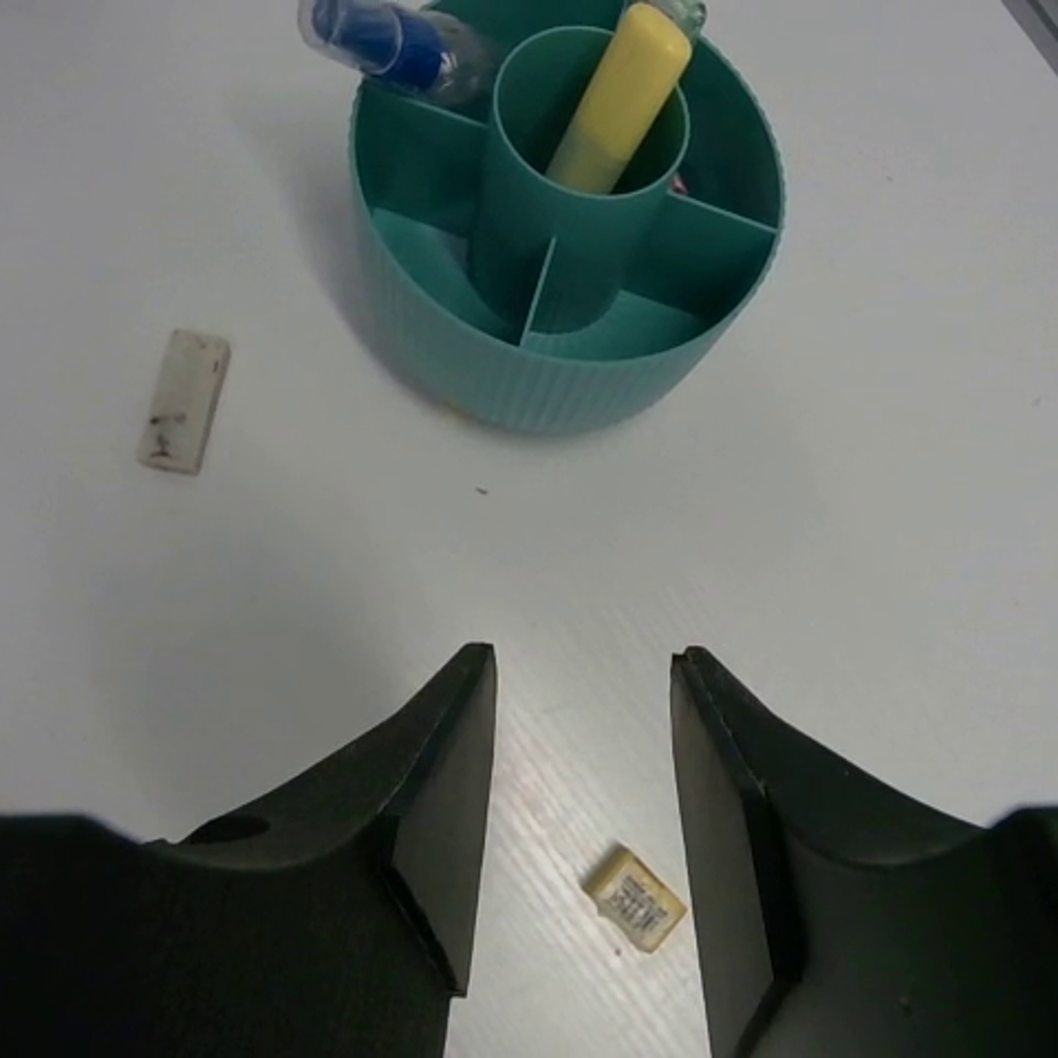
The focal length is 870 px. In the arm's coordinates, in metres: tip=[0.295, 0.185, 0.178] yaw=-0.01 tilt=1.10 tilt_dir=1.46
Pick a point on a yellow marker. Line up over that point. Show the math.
Yellow marker: pixel (649, 54)
Going straight down, the gripper lands at: (485, 714)
Gap right in the picture ≈ 0.029 m
Gap up in the picture ≈ 0.177 m
Picture right, in the arm's axes = (cos(yaw), sin(yaw)) = (cos(-0.01), sin(-0.01)) = (1.000, -0.010)
Picture up, in the arm's axes = (-sin(yaw), cos(yaw)) = (0.010, 1.000)
Move = gap right × picture right + gap up × picture up = 0.029 × (1.000, -0.010) + 0.177 × (0.010, 1.000) = (0.031, 0.177) m
Goal = tip + move = (0.295, 0.185) + (0.031, 0.177) = (0.326, 0.362) m
Length of the move = √(0.031² + 0.177²) = 0.180 m
Already lined up (within 0.02 m)? 0.180 ≥ 0.02, so no
